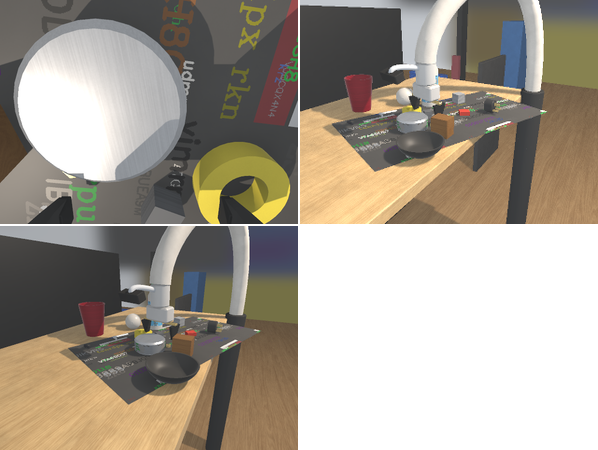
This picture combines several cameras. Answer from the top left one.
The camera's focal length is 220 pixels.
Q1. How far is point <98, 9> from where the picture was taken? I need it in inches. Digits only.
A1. 4.9

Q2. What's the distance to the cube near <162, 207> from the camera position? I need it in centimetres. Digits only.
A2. 14.5

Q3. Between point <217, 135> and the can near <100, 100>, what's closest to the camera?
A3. can near <100, 100>

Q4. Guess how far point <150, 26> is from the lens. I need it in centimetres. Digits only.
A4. 12.7

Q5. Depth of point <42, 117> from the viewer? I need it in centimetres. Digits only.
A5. 10.7

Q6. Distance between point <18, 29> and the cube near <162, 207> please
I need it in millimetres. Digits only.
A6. 138

